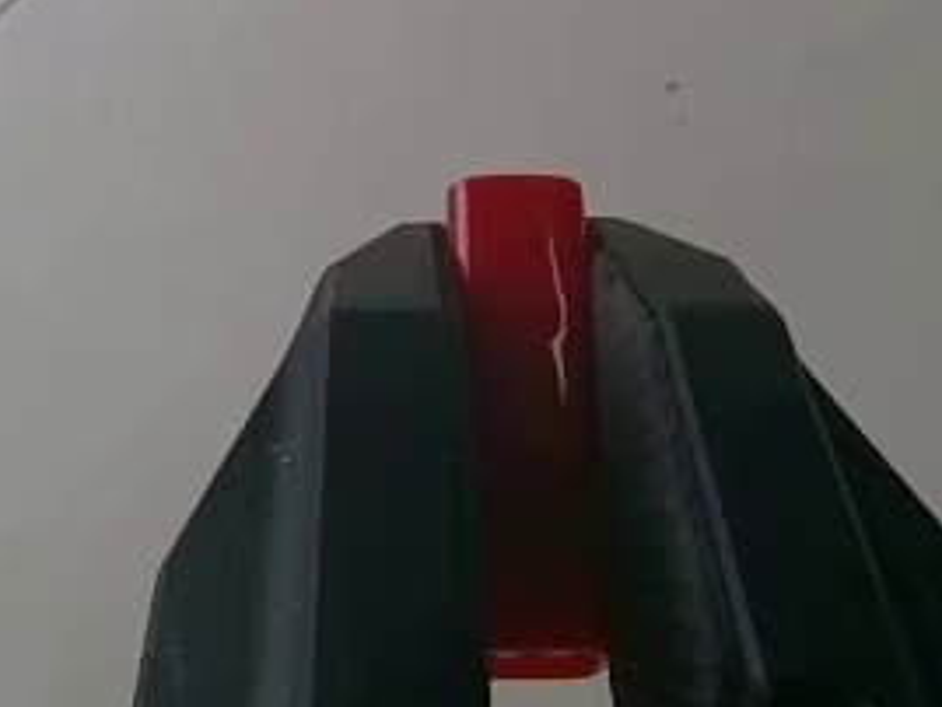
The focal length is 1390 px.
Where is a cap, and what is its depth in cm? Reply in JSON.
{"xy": [520, 334], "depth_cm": 8.8}
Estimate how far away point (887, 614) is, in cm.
6.2
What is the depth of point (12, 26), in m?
0.296
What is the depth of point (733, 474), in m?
0.067
